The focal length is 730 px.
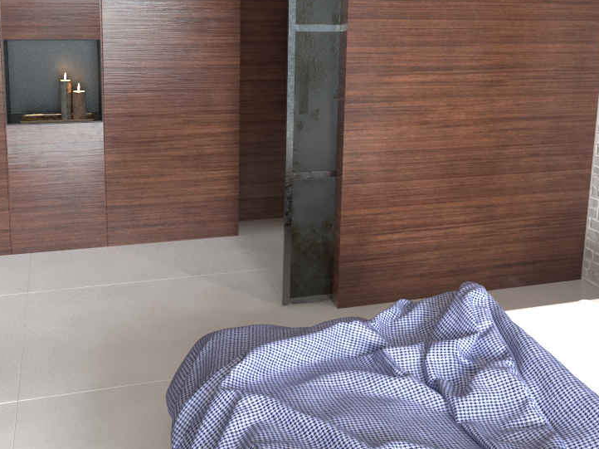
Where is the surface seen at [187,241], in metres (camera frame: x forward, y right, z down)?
(4.81, -0.72, 0.10)

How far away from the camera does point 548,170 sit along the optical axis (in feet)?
13.3

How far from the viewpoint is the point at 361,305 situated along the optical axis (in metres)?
3.93

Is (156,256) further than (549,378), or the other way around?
(156,256)

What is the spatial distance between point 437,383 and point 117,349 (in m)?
1.75

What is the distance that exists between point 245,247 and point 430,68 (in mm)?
1742

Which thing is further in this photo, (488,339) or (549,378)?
(488,339)

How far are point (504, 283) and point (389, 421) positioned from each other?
93.3 inches

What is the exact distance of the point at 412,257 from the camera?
3.94 meters

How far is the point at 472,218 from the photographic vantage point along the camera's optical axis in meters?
3.99

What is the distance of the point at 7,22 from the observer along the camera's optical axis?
161 inches

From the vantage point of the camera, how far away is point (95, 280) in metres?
4.18

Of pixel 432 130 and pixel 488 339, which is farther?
pixel 432 130

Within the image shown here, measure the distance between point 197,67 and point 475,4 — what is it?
1775mm

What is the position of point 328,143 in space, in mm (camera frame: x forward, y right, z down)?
(3697, 149, -411)

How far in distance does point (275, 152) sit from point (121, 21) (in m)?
1.43

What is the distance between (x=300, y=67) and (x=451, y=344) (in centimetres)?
176

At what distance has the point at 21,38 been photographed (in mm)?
4130

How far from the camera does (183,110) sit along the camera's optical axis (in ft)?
14.9

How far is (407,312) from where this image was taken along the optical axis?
258 cm

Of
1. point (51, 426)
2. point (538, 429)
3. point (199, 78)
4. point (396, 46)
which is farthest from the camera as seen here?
point (199, 78)

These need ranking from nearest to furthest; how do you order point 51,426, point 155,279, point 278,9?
1. point 51,426
2. point 155,279
3. point 278,9

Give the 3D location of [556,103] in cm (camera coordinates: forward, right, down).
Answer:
(393, 140, -66)
